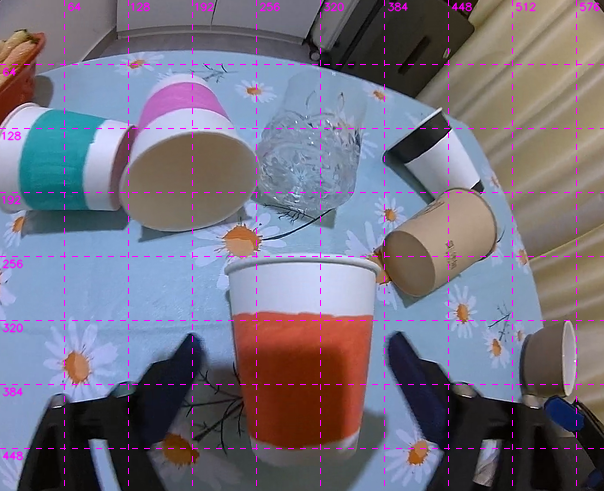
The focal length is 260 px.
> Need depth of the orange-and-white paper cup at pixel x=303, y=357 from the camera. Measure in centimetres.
9 centimetres.
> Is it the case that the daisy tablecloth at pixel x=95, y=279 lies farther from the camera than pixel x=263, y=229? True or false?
False.
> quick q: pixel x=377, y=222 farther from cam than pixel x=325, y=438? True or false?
True.
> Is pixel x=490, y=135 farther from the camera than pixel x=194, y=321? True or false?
True.
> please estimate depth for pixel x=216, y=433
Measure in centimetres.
11 centimetres.
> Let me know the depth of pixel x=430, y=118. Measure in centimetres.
20 centimetres.
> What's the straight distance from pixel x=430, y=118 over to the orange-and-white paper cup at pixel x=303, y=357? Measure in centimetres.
22 centimetres.
